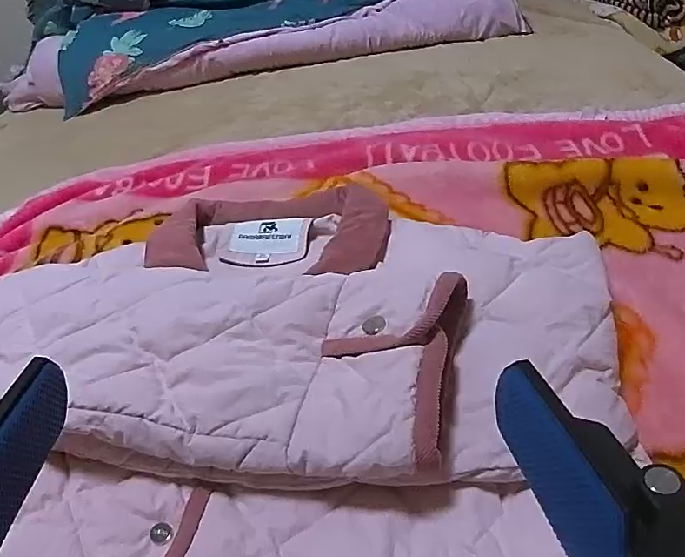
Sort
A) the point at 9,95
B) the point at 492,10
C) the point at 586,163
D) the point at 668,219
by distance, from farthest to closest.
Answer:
1. the point at 9,95
2. the point at 492,10
3. the point at 586,163
4. the point at 668,219

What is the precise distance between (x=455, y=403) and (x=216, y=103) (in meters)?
0.936

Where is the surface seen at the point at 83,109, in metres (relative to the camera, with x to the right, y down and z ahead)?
(-0.674, -0.433, 1.227)

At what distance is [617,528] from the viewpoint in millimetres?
67

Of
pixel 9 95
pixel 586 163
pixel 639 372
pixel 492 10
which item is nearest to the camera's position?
pixel 639 372

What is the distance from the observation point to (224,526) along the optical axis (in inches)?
10.45

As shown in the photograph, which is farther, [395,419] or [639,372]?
[639,372]

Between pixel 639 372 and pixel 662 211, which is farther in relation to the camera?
pixel 662 211

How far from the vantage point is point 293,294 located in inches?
13.90

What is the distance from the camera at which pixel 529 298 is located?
33.2 cm

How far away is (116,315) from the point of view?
1.178 ft

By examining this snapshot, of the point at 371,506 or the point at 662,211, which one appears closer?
the point at 371,506

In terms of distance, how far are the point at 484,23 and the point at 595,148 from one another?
666 millimetres

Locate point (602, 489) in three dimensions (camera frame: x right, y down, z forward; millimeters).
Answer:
(42, 34, 73)

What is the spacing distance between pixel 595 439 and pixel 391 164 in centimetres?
56.5

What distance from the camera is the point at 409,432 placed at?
9.91 inches

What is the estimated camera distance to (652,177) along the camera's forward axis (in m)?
0.490

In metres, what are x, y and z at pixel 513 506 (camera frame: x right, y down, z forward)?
(0.089, 0.117, 0.247)

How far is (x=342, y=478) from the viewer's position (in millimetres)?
263

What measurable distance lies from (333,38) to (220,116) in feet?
1.158

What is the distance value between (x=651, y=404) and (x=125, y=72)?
128.1cm

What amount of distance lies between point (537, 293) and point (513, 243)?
102mm

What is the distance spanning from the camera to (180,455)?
277 mm
